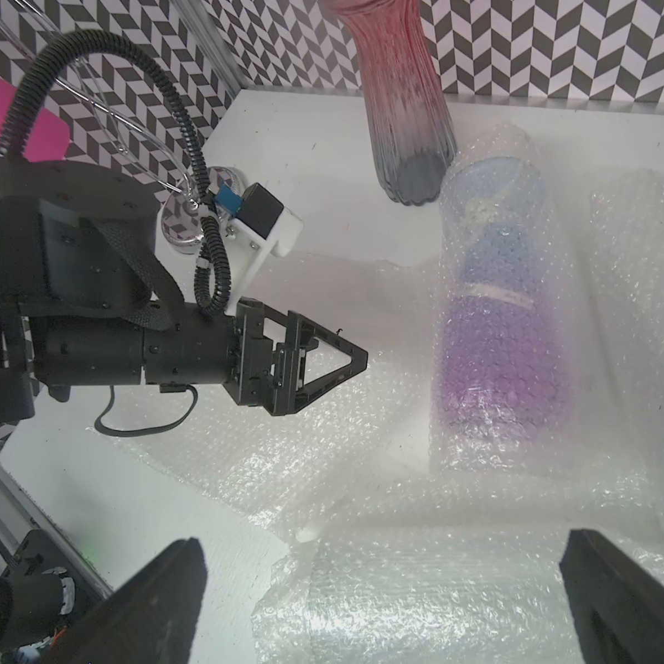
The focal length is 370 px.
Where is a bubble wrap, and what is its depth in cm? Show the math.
Pixel: (508, 270)
Edges: (501, 468), (514, 127)
Span in the image = sqrt((514 - 501)^2 + (468 - 127)^2) = 341 px
Actual span ≈ 28.3 cm
Depth = focal length * actual span / span in the image = 370 * 28.3 / 341 = 30.7 cm
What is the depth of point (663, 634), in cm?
6.2
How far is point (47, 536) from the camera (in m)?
0.432
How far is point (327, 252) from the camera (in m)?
0.471
